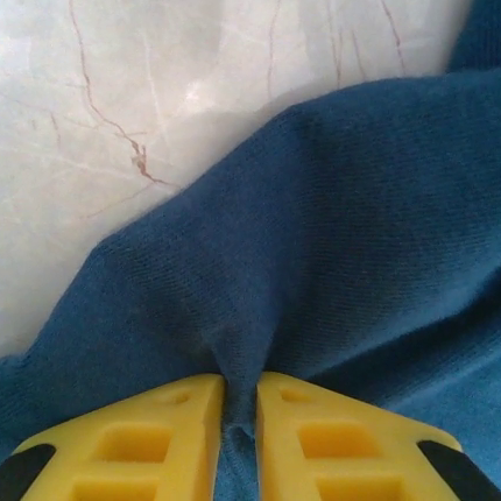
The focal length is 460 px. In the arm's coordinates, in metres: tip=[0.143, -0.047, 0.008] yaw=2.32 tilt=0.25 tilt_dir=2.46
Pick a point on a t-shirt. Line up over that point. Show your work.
T-shirt: pixel (388, 209)
Spot straight below the gripper: (233, 395)
Error right in the picture ≈ 0.022 m
Error up in the picture ≈ 0.043 m
Picture right, in the arm's axes = (cos(yaw), sin(yaw)) = (cos(2.32), sin(2.32)) = (-0.681, 0.732)
Picture up, in the arm's axes = (-sin(yaw), cos(yaw)) = (-0.732, -0.681)
Move = error right × picture right + error up × picture up = 0.022 × (-0.681, 0.732) + 0.043 × (-0.732, -0.681) = (-0.046, -0.013) m
Goal = tip + move = (0.143, -0.047) + (-0.046, -0.013) = (0.097, -0.060) m
Distance to move = √((-0.046)² + (-0.013)²) = 0.048 m
Lined up to begin with (within 0.02 m)? 0.048 ≥ 0.02, so no
